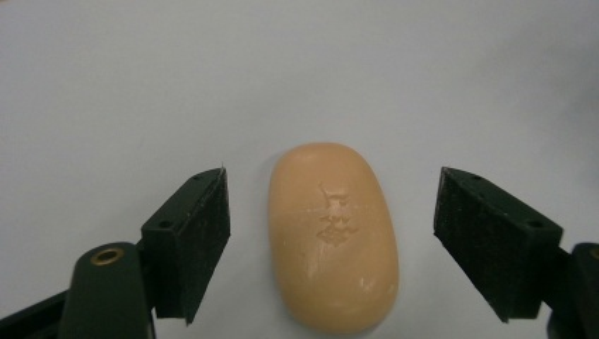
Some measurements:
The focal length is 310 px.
- the spot at pixel <351, 317> further than 9 cm from cam
(yes/no)
- Yes
- the spot at pixel <293, 287> further than 20 cm from cam
(yes/no)
- No
- the spot at pixel <483, 192> further than 10 cm from cam
(yes/no)
- No
- the spot at pixel <161, 144> further than 12 cm from cam
(yes/no)
- Yes
- the spot at pixel <562, 110> further than 10 cm from cam
(yes/no)
- Yes
- the spot at pixel <141, 68> further than 40 cm from cam
(yes/no)
- No
- How long would a straight line from the spot at pixel <216, 278> to the spot at pixel <141, 68> be? Reply in plain English.
- Roughly 15.9 cm.
- Kindly provide the distance between the spot at pixel <562, 110> and the spot at pixel <161, 144>. Reply in plain English.
- The distance is about 26.8 cm.
